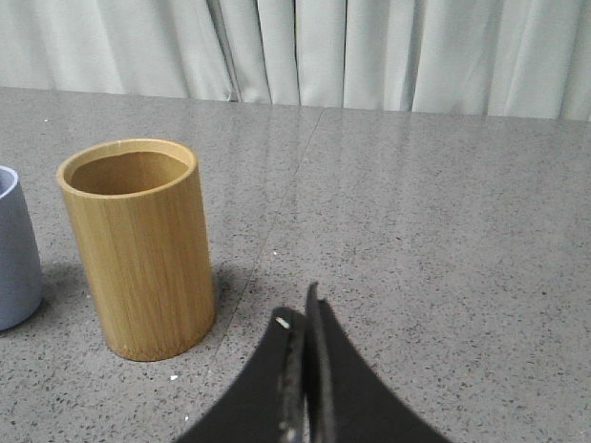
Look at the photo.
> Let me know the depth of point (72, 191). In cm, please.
approx. 26.2 cm
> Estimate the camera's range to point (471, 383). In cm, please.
approx. 30.8 cm
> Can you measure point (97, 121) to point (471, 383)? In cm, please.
approx. 62.8 cm
